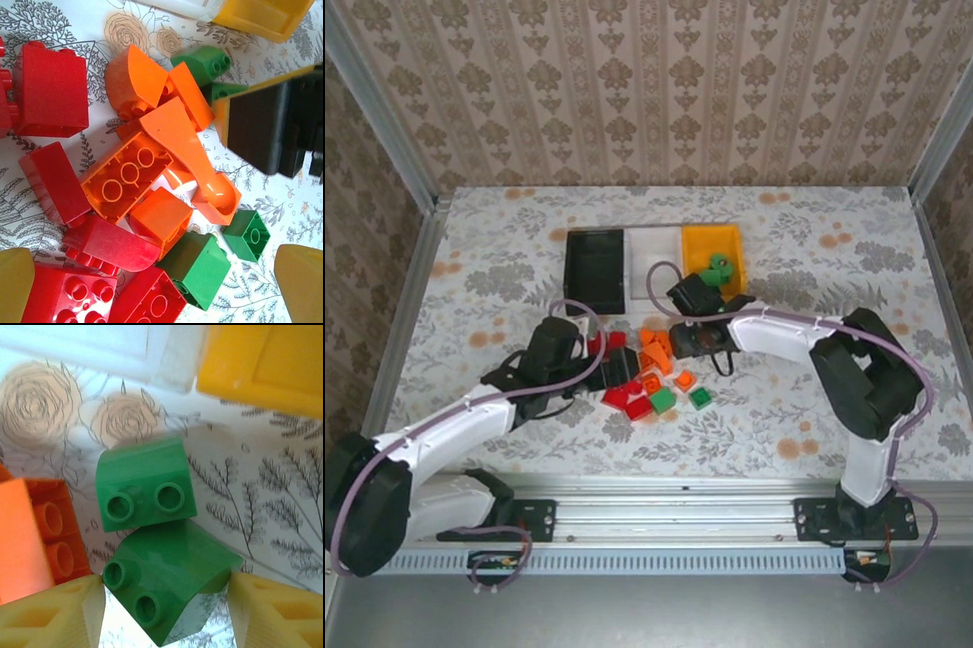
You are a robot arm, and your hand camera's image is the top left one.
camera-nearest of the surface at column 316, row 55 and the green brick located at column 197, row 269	green brick located at column 197, row 269
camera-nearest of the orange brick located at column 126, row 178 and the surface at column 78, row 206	surface at column 78, row 206
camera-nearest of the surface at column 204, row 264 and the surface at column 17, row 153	surface at column 17, row 153
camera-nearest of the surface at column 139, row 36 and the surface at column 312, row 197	surface at column 139, row 36
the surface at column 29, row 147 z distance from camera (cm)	15
